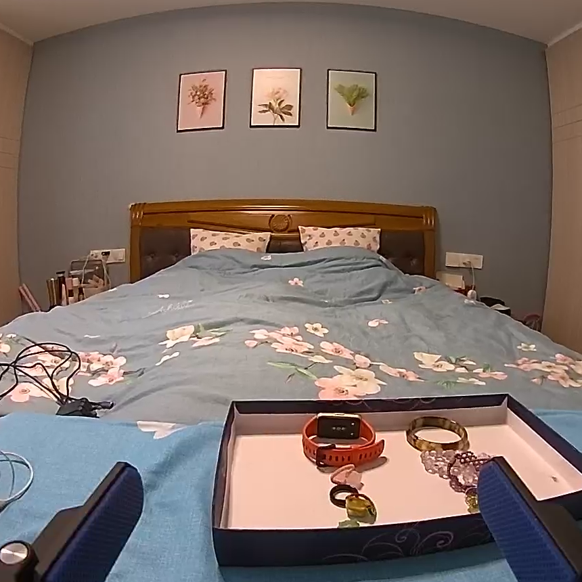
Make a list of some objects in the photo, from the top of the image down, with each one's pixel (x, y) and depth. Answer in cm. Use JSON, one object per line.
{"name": "framed botanical picture", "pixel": [352, 95], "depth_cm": 214.8}
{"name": "framed botanical picture", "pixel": [275, 99], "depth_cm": 214.6}
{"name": "framed botanical picture", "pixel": [201, 103], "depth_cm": 213.5}
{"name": "wooden bed", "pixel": [160, 237], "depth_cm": 225.0}
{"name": "floral pillow", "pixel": [312, 238], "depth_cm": 217.7}
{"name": "floral pillow", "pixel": [200, 239], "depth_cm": 216.9}
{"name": "orange smartwatch", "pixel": [329, 440], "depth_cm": 38.4}
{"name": "beaded bracelet", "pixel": [461, 468], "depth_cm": 32.7}

